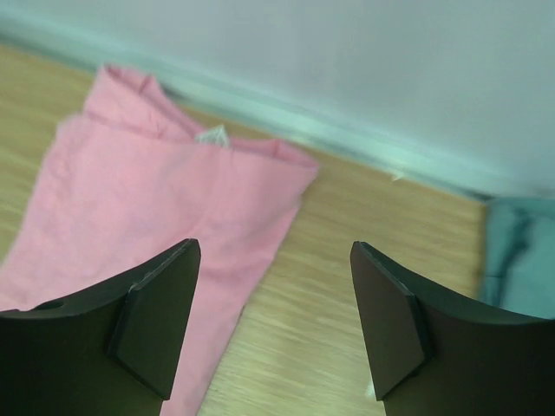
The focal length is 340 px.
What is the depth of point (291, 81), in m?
0.301
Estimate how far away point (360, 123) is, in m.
0.328
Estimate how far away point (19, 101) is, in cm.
34.0
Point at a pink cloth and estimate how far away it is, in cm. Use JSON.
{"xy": [127, 186], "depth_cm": 32.6}
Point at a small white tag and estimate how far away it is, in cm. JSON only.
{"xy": [214, 136], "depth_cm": 33.2}
